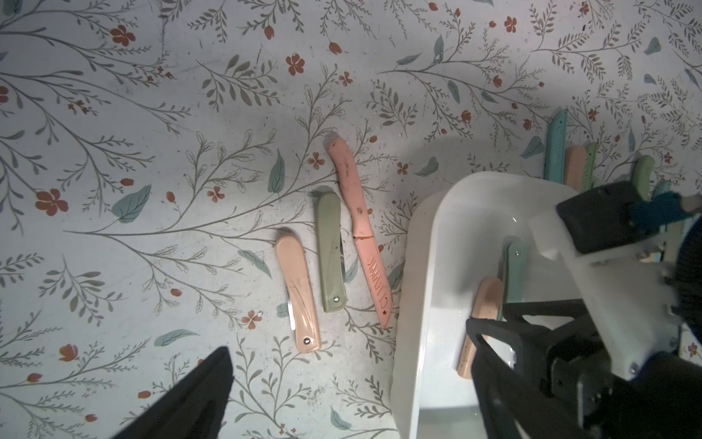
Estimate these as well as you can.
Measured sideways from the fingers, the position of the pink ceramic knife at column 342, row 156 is 0.7 centimeters left.
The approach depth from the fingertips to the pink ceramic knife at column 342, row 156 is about 15.5 centimeters.
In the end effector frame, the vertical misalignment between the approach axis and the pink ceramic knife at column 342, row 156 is 3.6 centimeters up.
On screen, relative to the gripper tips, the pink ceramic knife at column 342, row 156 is higher.
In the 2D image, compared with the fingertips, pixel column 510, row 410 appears lower.
